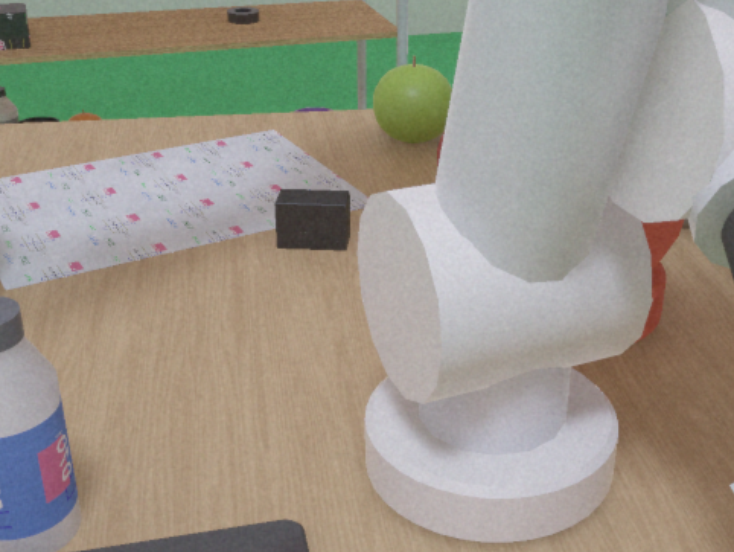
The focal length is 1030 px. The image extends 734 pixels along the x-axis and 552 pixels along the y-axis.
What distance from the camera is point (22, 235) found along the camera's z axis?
2.672 ft

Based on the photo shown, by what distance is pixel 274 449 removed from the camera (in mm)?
572

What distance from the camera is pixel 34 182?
35.77 inches

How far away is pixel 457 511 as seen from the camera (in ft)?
1.614

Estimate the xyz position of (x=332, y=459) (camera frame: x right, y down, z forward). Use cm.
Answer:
(-1.8, 10.0, 56.2)

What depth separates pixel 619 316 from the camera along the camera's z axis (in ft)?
1.562

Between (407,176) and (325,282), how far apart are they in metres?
0.211

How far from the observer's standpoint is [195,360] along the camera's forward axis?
0.653 metres

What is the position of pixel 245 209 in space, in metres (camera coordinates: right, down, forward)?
(-0.099, -0.055, 0.855)

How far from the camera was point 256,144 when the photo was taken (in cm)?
99.0

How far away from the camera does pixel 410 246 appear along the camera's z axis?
45.7cm
